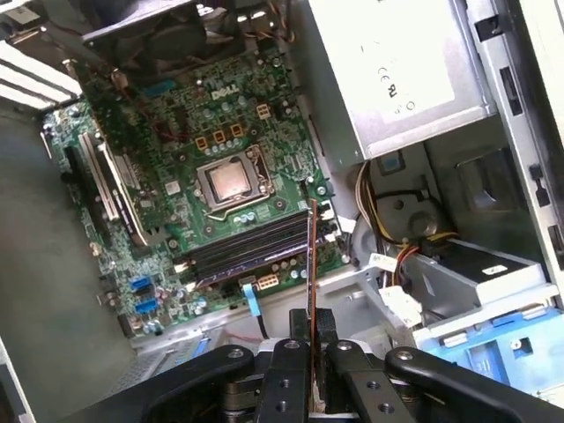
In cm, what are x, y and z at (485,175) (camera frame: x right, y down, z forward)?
(12.0, -2.3, 20.4)

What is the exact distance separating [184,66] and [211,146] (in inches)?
3.23

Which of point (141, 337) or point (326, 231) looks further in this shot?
point (141, 337)

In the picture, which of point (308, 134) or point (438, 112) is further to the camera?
point (308, 134)

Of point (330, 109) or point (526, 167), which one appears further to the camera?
point (330, 109)

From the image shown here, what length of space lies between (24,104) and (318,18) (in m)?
0.287

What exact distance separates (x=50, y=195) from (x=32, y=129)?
0.069 meters

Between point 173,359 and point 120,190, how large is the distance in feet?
0.529

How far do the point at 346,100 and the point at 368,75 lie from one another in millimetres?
19

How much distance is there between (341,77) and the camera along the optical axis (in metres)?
0.198

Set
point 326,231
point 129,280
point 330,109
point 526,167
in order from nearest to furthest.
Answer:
point 526,167 → point 330,109 → point 326,231 → point 129,280

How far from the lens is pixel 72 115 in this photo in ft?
1.120

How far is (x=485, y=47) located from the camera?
0.187 meters

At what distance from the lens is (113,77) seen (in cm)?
31.5

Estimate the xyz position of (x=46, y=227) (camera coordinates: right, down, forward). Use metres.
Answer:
(-0.209, 0.011, 0.305)

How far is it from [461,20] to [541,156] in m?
0.088

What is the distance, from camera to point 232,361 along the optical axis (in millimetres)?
104

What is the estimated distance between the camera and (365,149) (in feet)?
0.660

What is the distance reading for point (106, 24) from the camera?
0.202 meters

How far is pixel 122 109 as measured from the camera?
0.340 meters

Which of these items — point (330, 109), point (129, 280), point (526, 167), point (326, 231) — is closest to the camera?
point (526, 167)

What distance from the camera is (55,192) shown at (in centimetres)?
33.2

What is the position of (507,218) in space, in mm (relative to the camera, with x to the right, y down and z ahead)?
(152, 3, 234)
